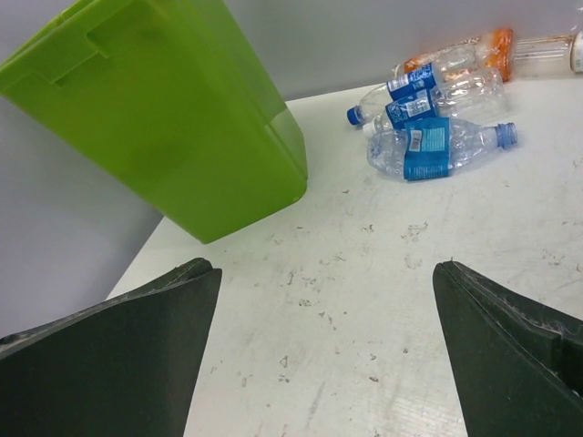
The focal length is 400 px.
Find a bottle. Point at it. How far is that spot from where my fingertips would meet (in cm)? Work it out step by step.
Where the fingertips would meet: pixel (324, 266), depth ≈ 14.9 cm
Bottle: pixel (419, 152), depth ≈ 56.3 cm
Ahead = object depth − fingertip depth = 56.3 − 14.9 = 41.4 cm
Right of the fingertips ≈ 12.7 cm
Down from the fingertips ≈ -11.1 cm
Distance = √(ahead² + right² + down²) = √(41.4² + 12.7² + (-11.1)²) = 44.7 cm
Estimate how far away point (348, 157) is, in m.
0.679
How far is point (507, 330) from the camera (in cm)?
8.9
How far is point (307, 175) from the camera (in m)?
0.703
